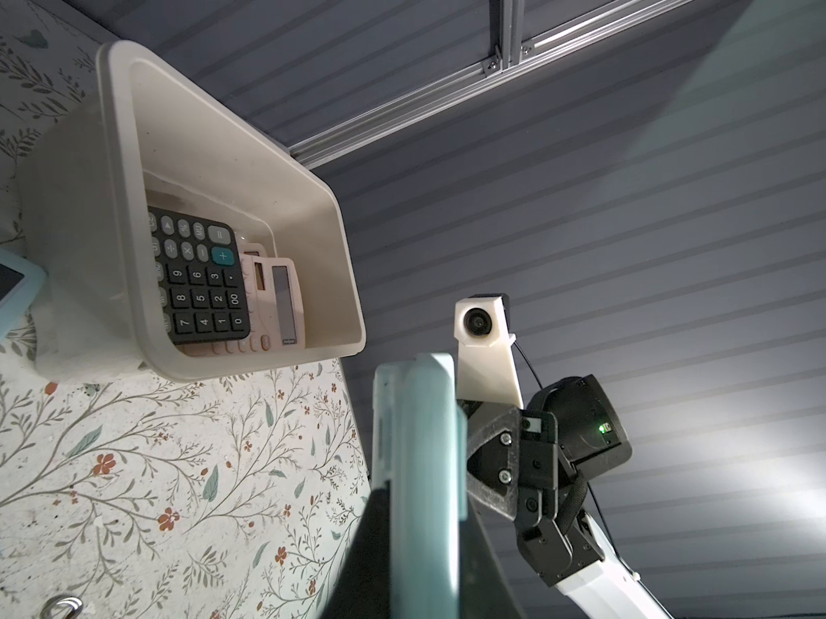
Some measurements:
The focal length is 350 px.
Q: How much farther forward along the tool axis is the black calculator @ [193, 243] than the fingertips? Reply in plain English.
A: Approximately 25.8 centimetres.
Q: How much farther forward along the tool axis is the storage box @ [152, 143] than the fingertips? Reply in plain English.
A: Approximately 26.9 centimetres.
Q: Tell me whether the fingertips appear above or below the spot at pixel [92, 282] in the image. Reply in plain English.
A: The fingertips appear below the spot at pixel [92, 282] in the image.
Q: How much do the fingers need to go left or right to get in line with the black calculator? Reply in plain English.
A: From here, 20.9 centimetres to the left.
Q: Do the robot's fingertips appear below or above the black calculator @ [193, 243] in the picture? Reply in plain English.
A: In the picture, the robot's fingertips are below the black calculator @ [193, 243].
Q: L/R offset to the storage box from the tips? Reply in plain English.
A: Looks like 22.8 centimetres to the left.
